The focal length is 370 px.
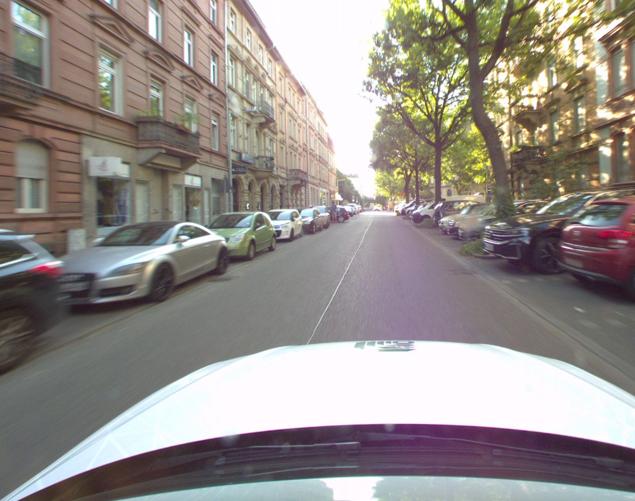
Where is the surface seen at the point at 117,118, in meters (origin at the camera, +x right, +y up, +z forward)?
(-6.95, 4.72, 13.87)

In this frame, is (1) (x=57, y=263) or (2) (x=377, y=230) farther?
(2) (x=377, y=230)

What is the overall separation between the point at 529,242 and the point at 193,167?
16590 millimetres

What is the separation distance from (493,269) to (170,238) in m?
6.69

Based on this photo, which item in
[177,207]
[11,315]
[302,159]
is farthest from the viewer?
[302,159]

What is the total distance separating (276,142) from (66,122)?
2264 cm

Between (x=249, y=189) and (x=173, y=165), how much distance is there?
11082 mm

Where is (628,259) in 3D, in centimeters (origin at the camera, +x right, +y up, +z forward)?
(433, -16, 451)

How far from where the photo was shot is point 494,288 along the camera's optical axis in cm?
610

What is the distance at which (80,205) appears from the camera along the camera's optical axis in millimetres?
12709

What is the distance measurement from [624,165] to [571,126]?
4887 millimetres

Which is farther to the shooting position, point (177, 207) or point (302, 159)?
point (302, 159)

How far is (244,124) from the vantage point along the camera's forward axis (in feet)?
84.8

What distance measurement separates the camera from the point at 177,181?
1781cm

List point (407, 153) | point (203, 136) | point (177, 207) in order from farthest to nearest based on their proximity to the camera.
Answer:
point (407, 153)
point (203, 136)
point (177, 207)

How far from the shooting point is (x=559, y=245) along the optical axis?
19.2 ft

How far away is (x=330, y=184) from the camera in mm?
67593

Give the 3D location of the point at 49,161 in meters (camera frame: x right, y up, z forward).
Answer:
(-7.54, 2.62, 11.72)

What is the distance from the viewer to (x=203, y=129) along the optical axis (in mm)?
20282

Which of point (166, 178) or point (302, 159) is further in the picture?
point (302, 159)

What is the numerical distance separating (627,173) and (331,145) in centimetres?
5903

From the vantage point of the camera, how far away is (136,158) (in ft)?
49.3

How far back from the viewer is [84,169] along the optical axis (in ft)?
41.7
